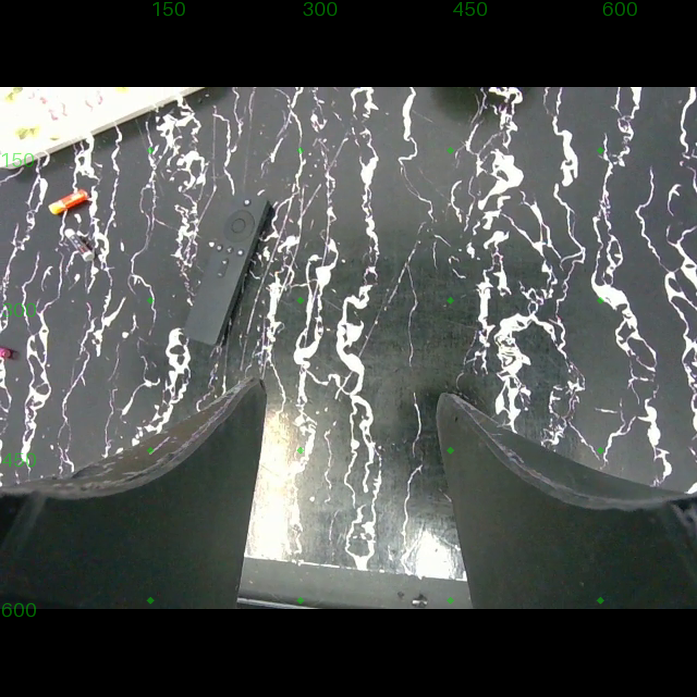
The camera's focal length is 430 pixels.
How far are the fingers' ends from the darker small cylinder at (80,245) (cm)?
42.9 centimetres

